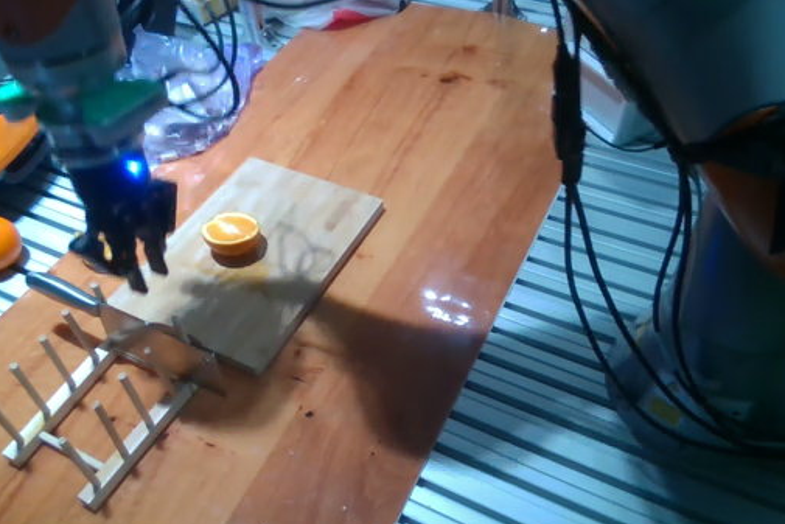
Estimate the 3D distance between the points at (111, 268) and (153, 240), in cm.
6.8
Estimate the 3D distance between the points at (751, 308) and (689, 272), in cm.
6.3
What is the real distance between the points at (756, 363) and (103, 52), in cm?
64.2
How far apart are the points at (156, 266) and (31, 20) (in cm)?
31.7
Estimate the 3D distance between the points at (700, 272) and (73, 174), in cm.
60.4
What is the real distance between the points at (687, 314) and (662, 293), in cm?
3.9
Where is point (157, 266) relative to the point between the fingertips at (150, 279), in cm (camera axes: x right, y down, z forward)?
0.6, -1.4, 0.8
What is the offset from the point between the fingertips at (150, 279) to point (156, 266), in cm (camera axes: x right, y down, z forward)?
0.4, -1.4, 1.0
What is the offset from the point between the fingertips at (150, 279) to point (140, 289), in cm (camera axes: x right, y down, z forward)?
-0.3, 1.2, -2.0
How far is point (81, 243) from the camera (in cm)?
69.9
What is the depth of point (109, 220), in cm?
71.6
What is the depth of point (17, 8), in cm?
55.5
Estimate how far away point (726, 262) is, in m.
0.664
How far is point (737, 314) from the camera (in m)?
0.654
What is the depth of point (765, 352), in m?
0.648
